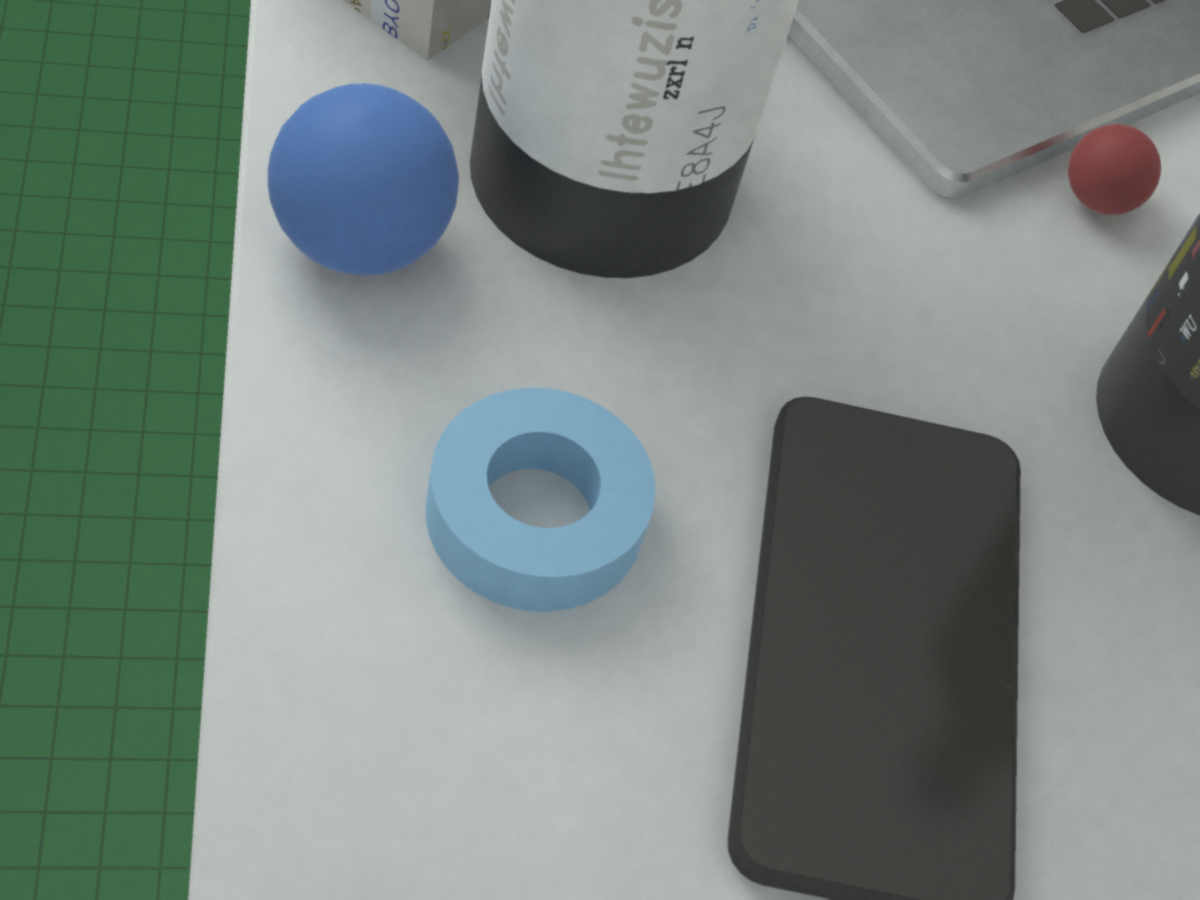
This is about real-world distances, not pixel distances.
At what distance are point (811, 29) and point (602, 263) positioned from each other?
0.136 m

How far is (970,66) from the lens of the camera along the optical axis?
2.099 ft

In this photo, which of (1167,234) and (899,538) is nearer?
(899,538)

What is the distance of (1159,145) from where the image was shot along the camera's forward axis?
2.131 ft

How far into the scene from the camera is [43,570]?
4.622 feet

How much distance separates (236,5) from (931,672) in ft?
4.772

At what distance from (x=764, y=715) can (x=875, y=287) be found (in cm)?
16.8

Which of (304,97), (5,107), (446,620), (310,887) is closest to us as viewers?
(310,887)

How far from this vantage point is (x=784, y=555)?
0.515 m

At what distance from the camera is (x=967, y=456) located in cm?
54.6

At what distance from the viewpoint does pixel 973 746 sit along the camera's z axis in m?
0.490

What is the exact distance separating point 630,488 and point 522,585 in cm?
4.2

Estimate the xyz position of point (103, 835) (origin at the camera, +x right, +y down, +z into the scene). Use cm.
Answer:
(-35.4, 27.5, 129.8)

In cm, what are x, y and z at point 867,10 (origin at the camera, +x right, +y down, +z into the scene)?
(9.5, -15.7, 64.8)

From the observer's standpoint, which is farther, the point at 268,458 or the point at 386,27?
the point at 386,27

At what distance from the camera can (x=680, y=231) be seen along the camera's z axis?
22.22 inches

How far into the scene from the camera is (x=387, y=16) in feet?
2.016
